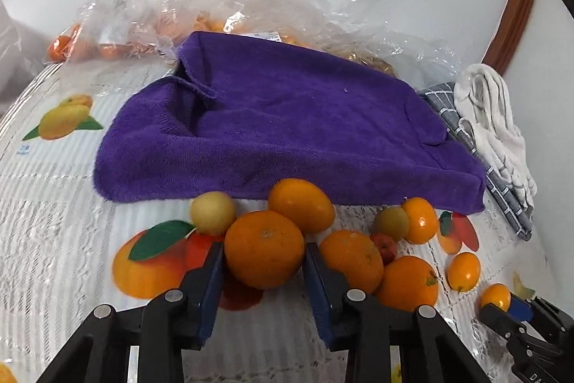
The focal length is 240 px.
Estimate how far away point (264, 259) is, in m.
0.10
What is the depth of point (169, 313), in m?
0.07
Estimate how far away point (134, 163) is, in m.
0.12
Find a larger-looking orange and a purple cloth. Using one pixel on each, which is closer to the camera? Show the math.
Larger-looking orange: at (264, 247), depth ≈ 10.5 cm
Purple cloth: at (249, 114), depth ≈ 20.3 cm
Compare the depths: 10.5 < 20.3
Closer to the camera: larger-looking orange
